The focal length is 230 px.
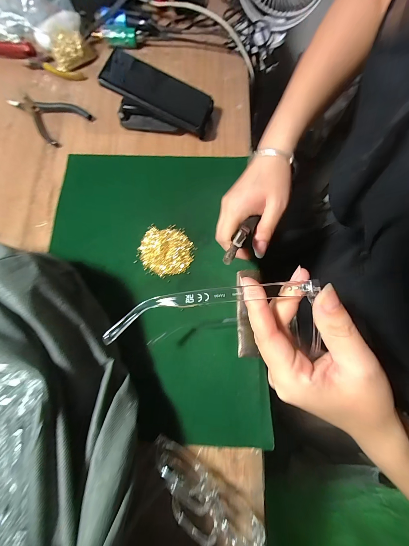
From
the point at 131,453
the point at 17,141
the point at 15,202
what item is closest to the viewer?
the point at 131,453

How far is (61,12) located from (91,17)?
0.263 feet

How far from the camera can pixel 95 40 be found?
18.13 inches

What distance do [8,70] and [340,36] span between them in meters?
0.569

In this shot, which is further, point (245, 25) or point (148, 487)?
point (245, 25)

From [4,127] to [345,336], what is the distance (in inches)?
23.37

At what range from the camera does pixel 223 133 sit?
1.315 ft

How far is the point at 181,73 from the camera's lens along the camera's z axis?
46.1 centimetres

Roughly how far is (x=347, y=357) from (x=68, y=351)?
0.234 metres

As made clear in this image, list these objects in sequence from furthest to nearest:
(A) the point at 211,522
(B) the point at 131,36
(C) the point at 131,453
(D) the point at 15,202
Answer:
(B) the point at 131,36, (D) the point at 15,202, (A) the point at 211,522, (C) the point at 131,453

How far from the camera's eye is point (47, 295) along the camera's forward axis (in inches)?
8.60

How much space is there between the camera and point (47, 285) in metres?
0.223

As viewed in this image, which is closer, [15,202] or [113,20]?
[15,202]

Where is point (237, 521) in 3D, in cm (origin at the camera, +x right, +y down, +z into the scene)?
(3.8, 28.1, 24.3)

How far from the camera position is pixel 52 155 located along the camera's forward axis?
1.288ft

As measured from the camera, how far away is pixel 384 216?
0.800 feet

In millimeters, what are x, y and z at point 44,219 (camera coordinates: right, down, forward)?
(-251, -81, 359)

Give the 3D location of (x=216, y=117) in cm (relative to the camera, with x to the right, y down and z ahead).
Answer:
(2.1, -27.1, 42.0)

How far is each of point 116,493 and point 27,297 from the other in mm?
184

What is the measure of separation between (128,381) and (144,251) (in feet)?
0.576

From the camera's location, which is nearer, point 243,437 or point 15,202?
point 243,437

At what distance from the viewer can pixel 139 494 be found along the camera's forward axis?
242 mm

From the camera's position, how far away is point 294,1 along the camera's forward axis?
1.410ft
